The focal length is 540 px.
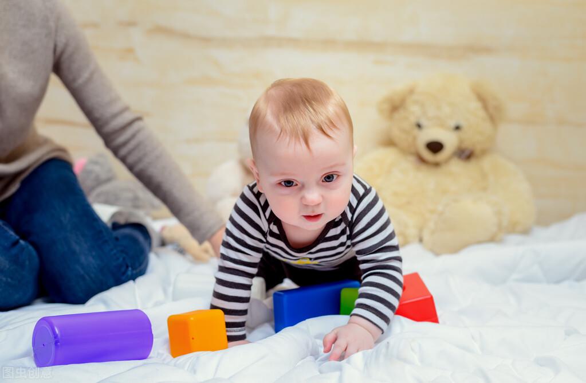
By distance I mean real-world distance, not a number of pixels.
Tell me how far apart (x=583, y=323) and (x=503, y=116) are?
0.77 metres

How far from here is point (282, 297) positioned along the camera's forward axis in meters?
0.82

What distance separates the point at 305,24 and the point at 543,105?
28.6 inches

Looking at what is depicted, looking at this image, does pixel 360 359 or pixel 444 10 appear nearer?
pixel 360 359

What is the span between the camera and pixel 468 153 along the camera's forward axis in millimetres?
1497

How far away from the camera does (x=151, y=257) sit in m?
1.18

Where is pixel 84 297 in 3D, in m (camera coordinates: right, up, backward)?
(-0.36, -0.19, -0.95)

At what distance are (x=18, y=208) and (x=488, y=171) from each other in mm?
1150

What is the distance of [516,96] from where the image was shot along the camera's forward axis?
1.57 metres

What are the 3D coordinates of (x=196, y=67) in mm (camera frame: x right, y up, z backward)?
(-274, 349, -1538)

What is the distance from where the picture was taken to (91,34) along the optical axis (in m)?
1.51

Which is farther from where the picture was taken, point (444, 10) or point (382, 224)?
point (444, 10)

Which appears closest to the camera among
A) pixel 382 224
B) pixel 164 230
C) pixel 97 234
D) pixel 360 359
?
pixel 360 359

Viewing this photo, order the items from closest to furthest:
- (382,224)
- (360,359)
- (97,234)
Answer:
(360,359) < (382,224) < (97,234)

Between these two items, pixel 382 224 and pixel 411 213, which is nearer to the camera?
pixel 382 224

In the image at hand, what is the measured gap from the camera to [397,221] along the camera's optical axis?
1.35m

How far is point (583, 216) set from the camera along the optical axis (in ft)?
4.79

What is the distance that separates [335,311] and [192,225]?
1.13 ft

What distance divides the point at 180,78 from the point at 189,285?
77 cm

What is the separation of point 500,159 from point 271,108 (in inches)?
39.4

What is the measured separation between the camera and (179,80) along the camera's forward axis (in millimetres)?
1539

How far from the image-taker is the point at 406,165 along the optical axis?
58.1 inches

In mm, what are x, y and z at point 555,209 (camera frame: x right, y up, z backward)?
(785, -54, -1623)
